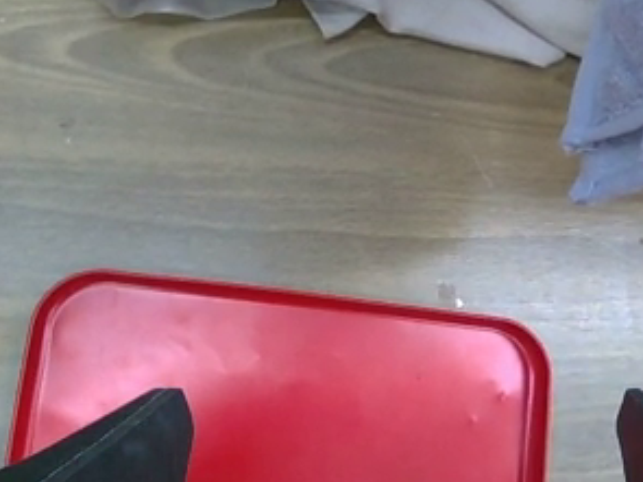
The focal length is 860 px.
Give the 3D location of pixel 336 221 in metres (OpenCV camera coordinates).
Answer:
(0.006, -0.007, 0.325)

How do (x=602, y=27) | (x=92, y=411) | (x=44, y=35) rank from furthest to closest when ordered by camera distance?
(x=44, y=35), (x=92, y=411), (x=602, y=27)

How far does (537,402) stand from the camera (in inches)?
12.64

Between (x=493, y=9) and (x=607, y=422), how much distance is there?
6.69 inches

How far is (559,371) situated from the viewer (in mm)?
328

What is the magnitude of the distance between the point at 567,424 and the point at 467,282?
2.72 inches

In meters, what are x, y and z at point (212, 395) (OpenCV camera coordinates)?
(-0.038, 0.055, 0.308)

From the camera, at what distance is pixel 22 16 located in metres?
0.322

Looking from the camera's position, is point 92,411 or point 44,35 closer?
point 92,411

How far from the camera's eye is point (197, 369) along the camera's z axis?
30.8 centimetres

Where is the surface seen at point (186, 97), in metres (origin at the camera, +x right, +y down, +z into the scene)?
(-0.048, -0.052, 0.325)

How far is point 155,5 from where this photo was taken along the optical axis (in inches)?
12.48

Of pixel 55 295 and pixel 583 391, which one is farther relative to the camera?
pixel 583 391

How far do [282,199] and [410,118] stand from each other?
0.060 m

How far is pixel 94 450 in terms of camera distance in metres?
0.116

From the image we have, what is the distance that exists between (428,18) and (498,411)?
0.154 m

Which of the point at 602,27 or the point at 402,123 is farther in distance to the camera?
the point at 402,123

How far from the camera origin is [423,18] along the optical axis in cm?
33.4

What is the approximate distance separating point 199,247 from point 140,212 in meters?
0.024

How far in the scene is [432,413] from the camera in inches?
12.44

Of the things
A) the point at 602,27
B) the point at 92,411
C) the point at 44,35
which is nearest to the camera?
the point at 602,27

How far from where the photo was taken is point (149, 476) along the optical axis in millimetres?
134

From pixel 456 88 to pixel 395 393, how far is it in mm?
123
